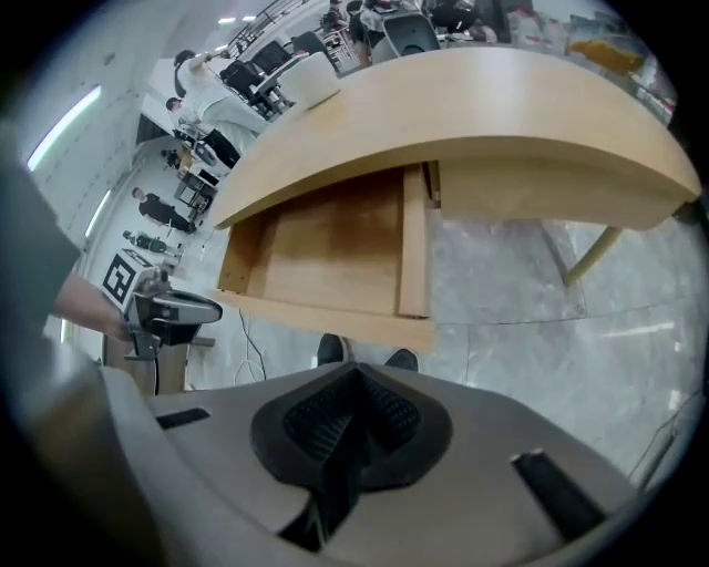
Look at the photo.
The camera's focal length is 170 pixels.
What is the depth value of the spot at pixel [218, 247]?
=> About 152.0 centimeters.
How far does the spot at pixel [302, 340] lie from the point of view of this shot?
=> About 66.2 centimeters.
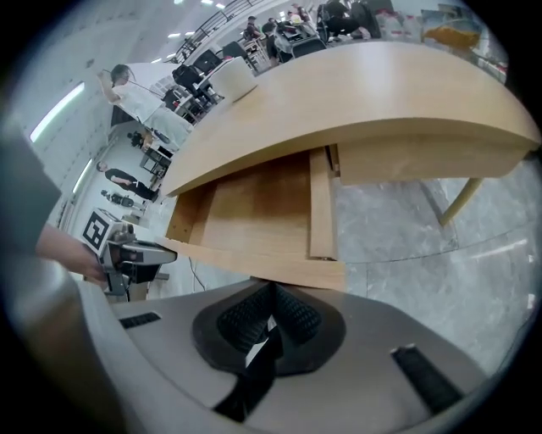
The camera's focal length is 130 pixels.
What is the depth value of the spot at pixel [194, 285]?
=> About 77.1 centimeters.
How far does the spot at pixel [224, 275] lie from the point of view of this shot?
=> About 67.4 centimeters.
